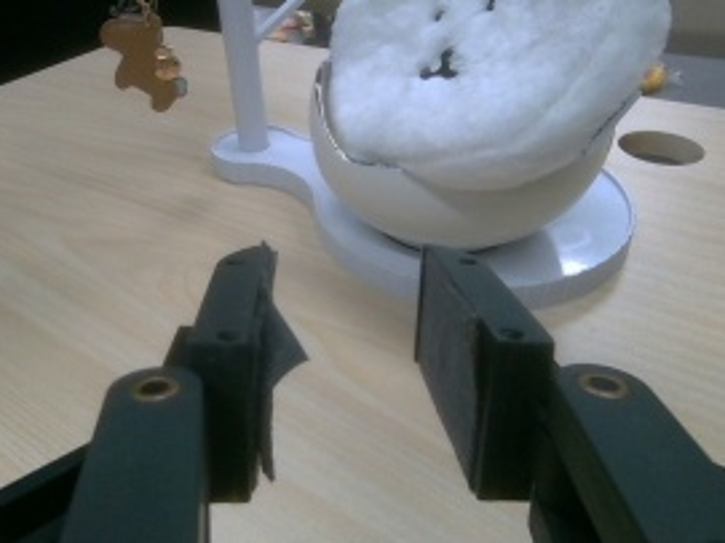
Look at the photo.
Along the optical axis, pixel x=86, y=172 is offset behind pixel x=549, y=143 by 7.5 inches.
Along the camera's viewing axis, pixel x=49, y=421 is 8.7 inches out.
The distance between the lens and pixel x=338, y=81 is 10.6 inches.
In this image, the depth of pixel x=116, y=292 is roughly 11.1 inches.
Along the camera's viewing axis, pixel x=391, y=303 is 10.9 inches out.
